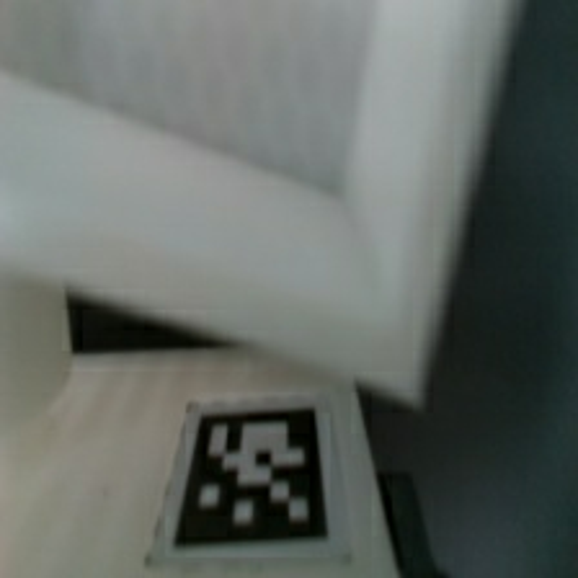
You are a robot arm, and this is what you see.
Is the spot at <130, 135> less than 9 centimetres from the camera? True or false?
True
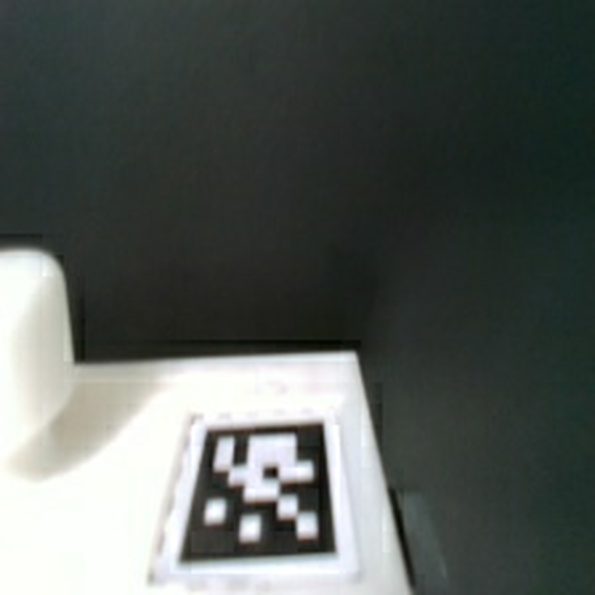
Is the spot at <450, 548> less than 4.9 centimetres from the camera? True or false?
False
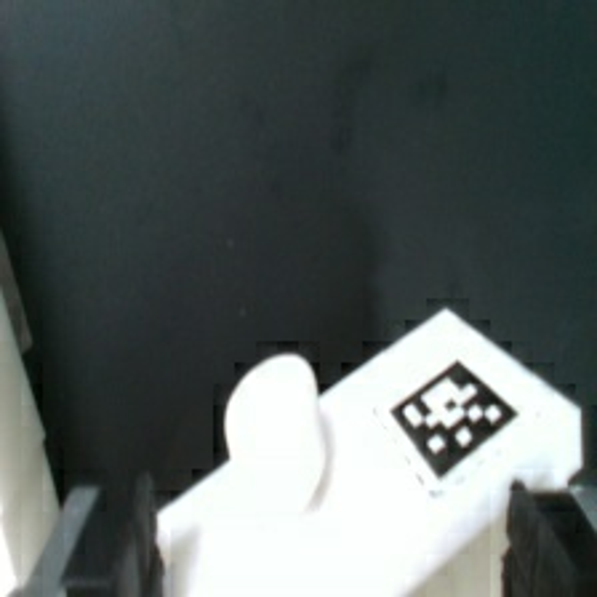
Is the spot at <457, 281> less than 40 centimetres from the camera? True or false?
True
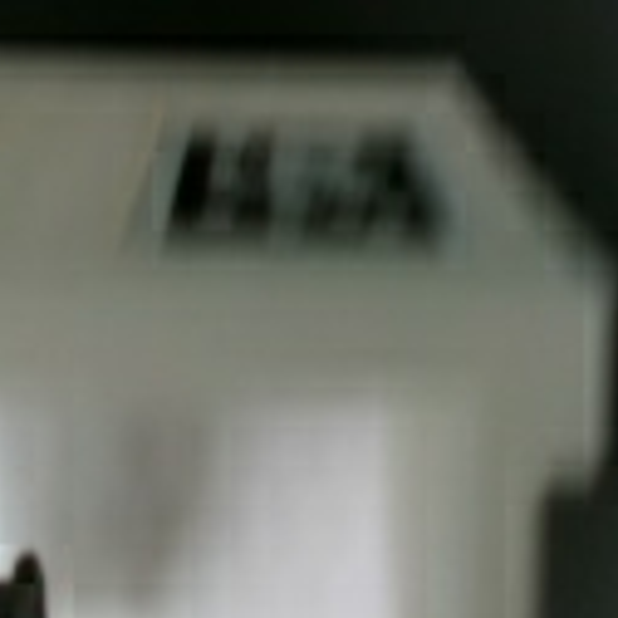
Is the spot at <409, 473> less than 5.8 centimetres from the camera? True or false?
False
